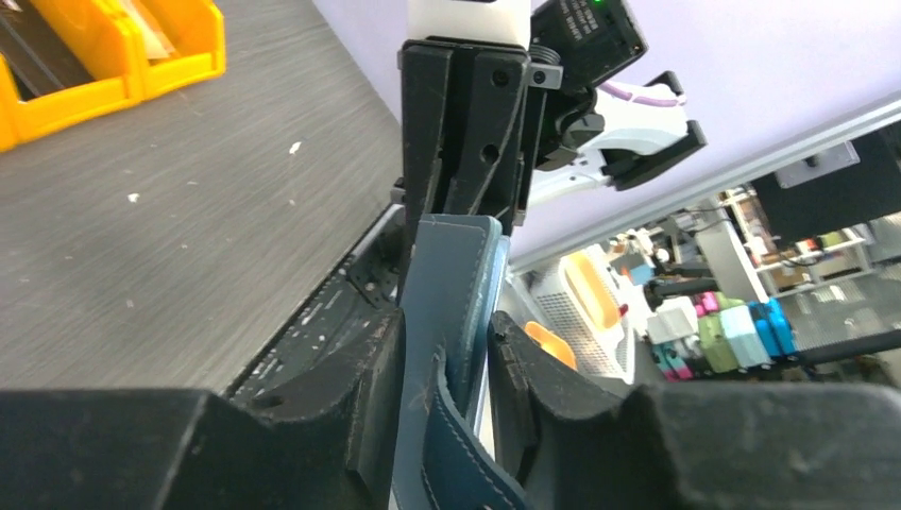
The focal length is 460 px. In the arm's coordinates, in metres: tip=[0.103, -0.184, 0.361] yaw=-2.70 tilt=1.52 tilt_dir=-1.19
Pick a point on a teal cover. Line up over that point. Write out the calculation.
Teal cover: pixel (452, 271)
Where the gripper would land: (442, 312)
Error right in the picture ≈ -0.007 m (measured in the arm's xy plane; from this camera angle, the point appears right of the landing spot)
Error up in the picture ≈ 0.008 m
Picture right, in the arm's axes = (cos(yaw), sin(yaw)) = (cos(-2.70), sin(-2.70)) = (-0.904, -0.427)
Picture up, in the arm's axes = (-sin(yaw), cos(yaw)) = (0.427, -0.904)
Move = error right × picture right + error up × picture up = -0.007 × (-0.904, -0.427) + 0.008 × (0.427, -0.904) = (0.010, -0.004) m
Target = tip + move = (0.103, -0.184) + (0.010, -0.004) = (0.113, -0.188) m
Length of the move = √(0.010² + (-0.004)²) = 0.011 m
Lined up before the move (within 0.02 m)? 0.011 < 0.02, so yes
